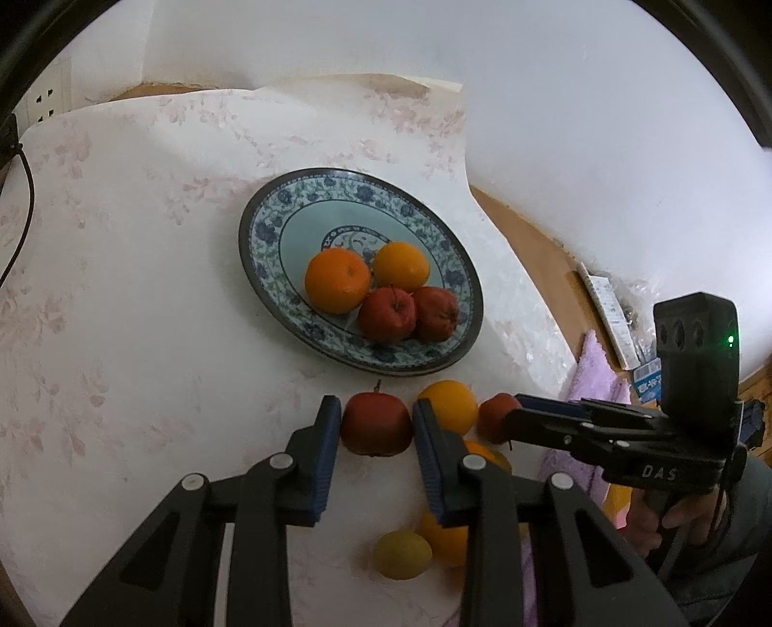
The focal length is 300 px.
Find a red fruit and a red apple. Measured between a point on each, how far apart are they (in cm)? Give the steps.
Red fruit: pixel (387, 312), depth ≈ 15.2 cm
Red apple: pixel (435, 303), depth ≈ 16.6 cm
Offset in the image plane ≈ 2.9 cm
Depth offset = 16.6 - 15.2 = 1.4 cm
Straight-line distance = √(offset in the image plane² + depth offset²) = √(2.9² + 1.4²) = 3.2 cm
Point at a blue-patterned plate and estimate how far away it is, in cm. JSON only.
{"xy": [307, 212], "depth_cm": 19.9}
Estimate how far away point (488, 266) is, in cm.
28.4
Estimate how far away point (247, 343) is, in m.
0.143
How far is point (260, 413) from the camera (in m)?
0.130
